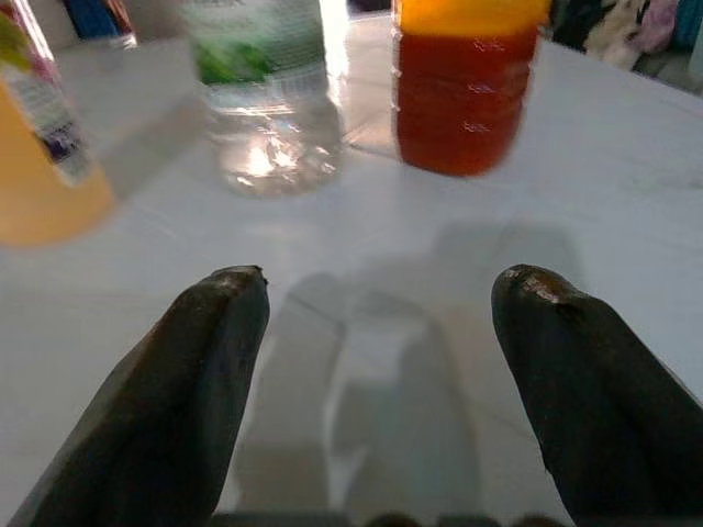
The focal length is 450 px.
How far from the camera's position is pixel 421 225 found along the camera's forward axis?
7.39 inches

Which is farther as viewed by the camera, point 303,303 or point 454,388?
point 303,303

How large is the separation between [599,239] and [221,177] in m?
0.174

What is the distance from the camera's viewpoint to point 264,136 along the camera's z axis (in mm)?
195

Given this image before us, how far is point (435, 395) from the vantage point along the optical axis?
4.79 inches

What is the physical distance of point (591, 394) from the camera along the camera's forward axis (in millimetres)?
67

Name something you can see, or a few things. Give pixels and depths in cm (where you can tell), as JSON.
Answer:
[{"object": "water bottle", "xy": [269, 109]}, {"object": "juice bottle", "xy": [466, 92], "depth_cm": 19.6}]

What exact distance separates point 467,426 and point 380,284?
0.059 metres

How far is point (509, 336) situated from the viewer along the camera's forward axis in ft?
0.311

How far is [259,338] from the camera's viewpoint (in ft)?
0.327

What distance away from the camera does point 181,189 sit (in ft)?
0.715

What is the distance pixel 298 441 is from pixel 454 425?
40 millimetres

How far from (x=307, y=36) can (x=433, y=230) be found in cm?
9.0

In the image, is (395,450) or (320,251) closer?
(395,450)

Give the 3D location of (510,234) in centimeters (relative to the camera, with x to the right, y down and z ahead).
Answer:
(6.1, -1.1, 17.8)

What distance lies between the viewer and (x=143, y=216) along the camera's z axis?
0.201m

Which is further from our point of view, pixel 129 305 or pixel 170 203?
pixel 170 203

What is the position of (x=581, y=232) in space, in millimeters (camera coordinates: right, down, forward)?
(89, -12, 177)
